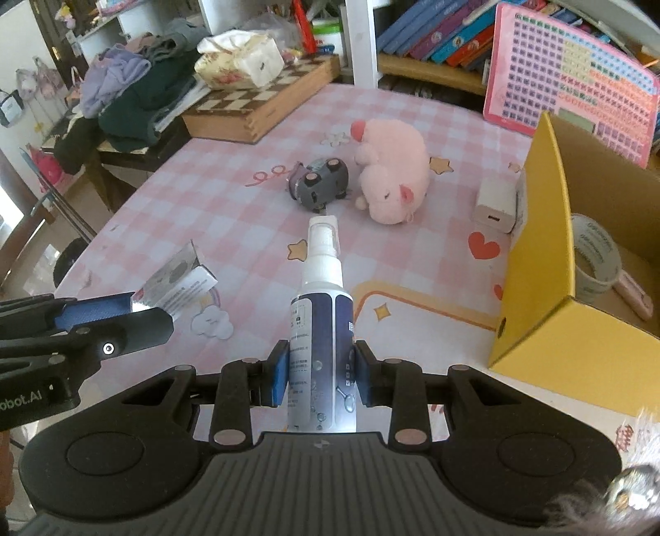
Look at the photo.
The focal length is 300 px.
- What is the depth value of the spot at pixel [396, 197]?
- 10.2 inches.
- Camera-to-spot at pixel [439, 29] range?
- 15.3 inches.
- Compare the depth of the spot at pixel [140, 372] and the spot at pixel [70, 309]. Which is farther?
- The spot at pixel [140, 372].
